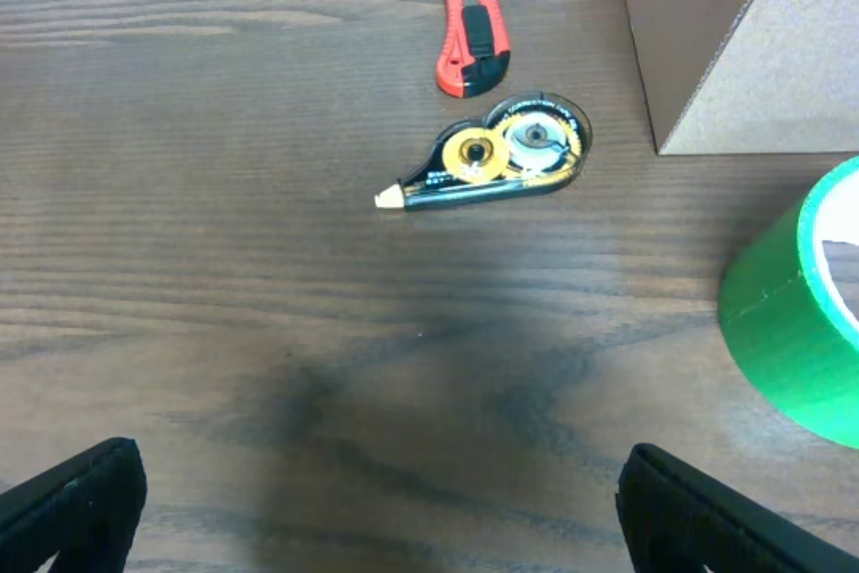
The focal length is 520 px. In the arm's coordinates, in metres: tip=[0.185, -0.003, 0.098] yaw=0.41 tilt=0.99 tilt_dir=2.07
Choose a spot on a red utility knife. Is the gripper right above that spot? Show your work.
Red utility knife: pixel (474, 58)
Where the gripper would land: (409, 526)
Offset right in the image: about 0.042 m
Offset up in the image: about 0.216 m
Image right, in the arm's axes = (cos(yaw), sin(yaw)) = (cos(0.41), sin(0.41)) = (0.917, 0.399)
Image up, in the arm's axes = (-sin(yaw), cos(yaw)) = (-0.399, 0.917)
Move = offset right * image right + offset up * image up = 0.042 * (0.917, 0.399) + 0.216 * (-0.399, 0.917) = (-0.048, 0.215) m
Goal = tip + move = (0.185, -0.003) + (-0.048, 0.215) = (0.137, 0.212) m
Distance to move = sqrt((-0.048)^2 + 0.215^2) = 0.220 m
Lined up (within 0.02 m)? 0.220 >= 0.02, so no
